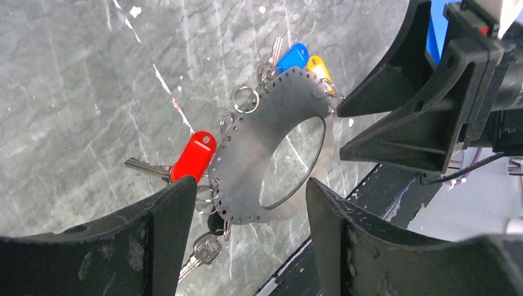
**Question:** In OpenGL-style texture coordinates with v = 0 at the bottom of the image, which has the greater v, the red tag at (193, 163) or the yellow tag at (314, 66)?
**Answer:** The yellow tag

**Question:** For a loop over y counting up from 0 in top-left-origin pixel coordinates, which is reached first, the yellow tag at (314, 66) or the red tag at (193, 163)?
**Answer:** The yellow tag

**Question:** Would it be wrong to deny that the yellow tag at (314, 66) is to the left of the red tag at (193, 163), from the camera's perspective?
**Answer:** No

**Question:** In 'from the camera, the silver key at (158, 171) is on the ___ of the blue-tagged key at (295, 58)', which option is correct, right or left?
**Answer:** Left

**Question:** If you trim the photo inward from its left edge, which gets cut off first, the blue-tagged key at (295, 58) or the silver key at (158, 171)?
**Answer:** The silver key

